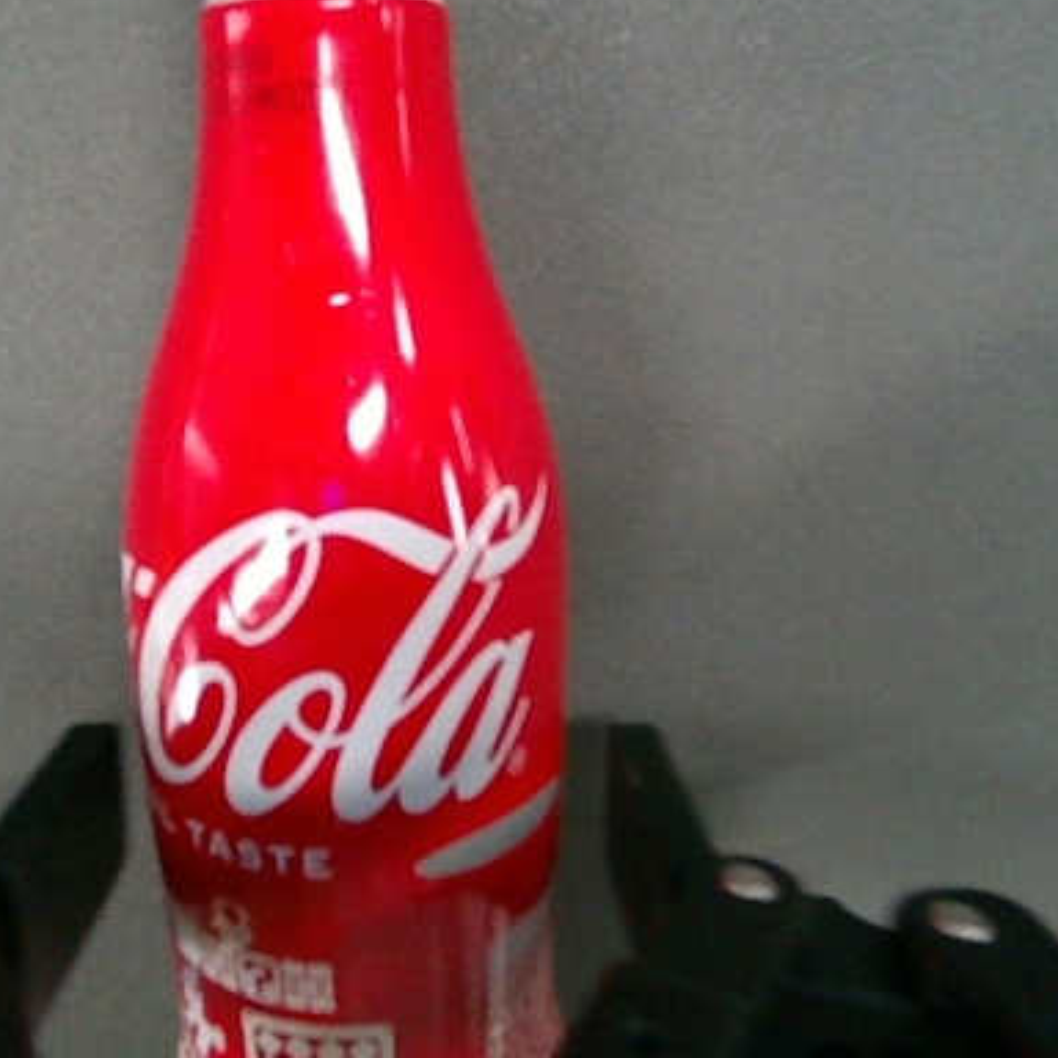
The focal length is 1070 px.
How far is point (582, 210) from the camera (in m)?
0.146
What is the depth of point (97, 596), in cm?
15.5
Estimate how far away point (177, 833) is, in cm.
10.8
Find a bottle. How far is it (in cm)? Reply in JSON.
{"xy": [345, 513], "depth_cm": 9.7}
